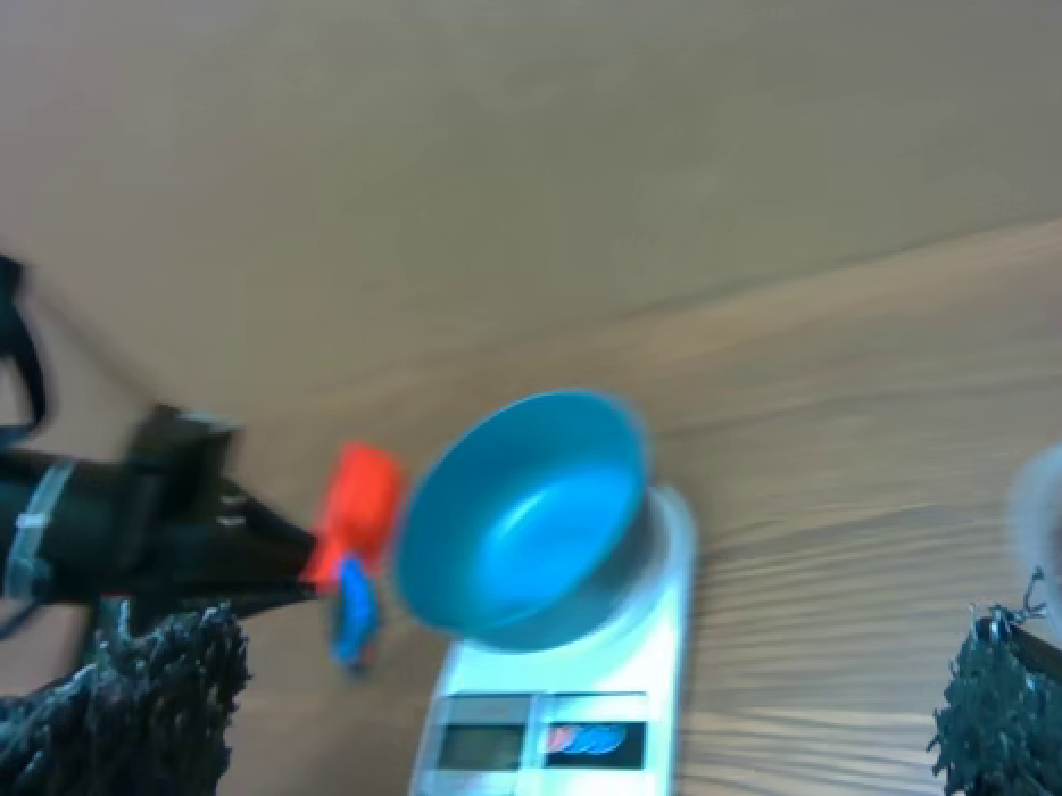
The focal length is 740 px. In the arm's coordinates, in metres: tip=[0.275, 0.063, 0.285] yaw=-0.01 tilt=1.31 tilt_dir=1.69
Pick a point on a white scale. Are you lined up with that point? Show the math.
White scale: pixel (551, 719)
Going straight down, the gripper lands: below the picture
Error right in the picture ≈ -0.162 m
Error up in the picture ≈ 0.137 m
Picture right, in the arm's axes = (cos(yaw), sin(yaw)) = (cos(-0.01), sin(-0.01)) = (1.000, -0.010)
Picture up, in the arm's axes = (-sin(yaw), cos(yaw)) = (0.010, 1.000)
Move = error right · picture right + error up · picture up = -0.162 · (1.000, -0.010) + 0.137 · (0.010, 1.000) = (-0.161, 0.139) m
Target = tip + move = (0.275, 0.063) + (-0.161, 0.139) = (0.114, 0.202) m
Distance to move = √((-0.161)² + 0.139²) = 0.213 m
Lined up (within 0.02 m)? 0.213 ≥ 0.02, so no
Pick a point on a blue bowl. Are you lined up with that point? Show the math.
Blue bowl: pixel (521, 544)
Going straight down, the gripper lands: below the picture
Error right in the picture ≈ -0.181 m
Error up in the picture ≈ 0.248 m
Picture right, in the arm's axes = (cos(yaw), sin(yaw)) = (cos(-0.01), sin(-0.01)) = (1.000, -0.010)
Picture up, in the arm's axes = (-sin(yaw), cos(yaw)) = (0.010, 1.000)
Move = error right · picture right + error up · picture up = -0.181 · (1.000, -0.010) + 0.248 · (0.010, 1.000) = (-0.179, 0.250) m
Target = tip + move = (0.275, 0.063) + (-0.179, 0.250) = (0.096, 0.313) m
Distance to move = √((-0.179)² + 0.250²) = 0.307 m
Lined up (within 0.02 m)? 0.307 ≥ 0.02, so no
